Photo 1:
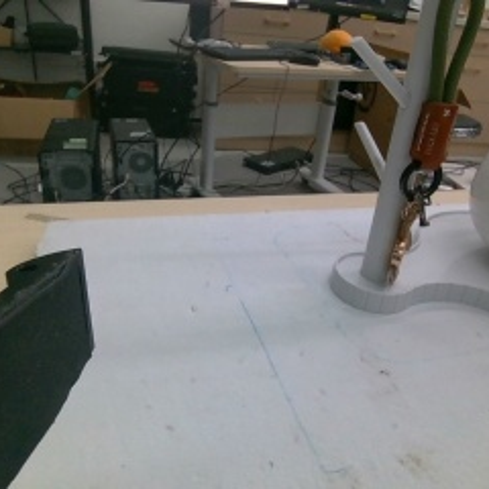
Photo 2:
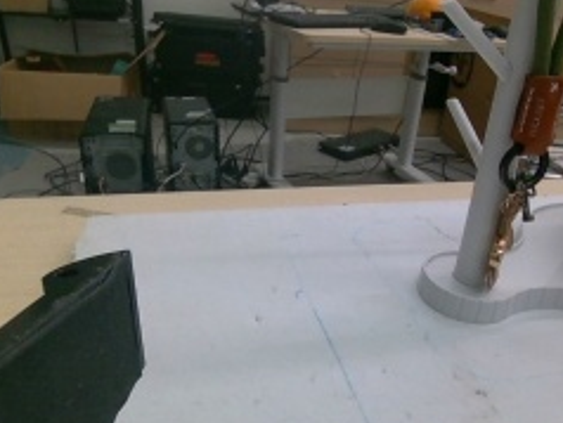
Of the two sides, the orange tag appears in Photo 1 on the right.
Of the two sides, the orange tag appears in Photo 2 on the right.
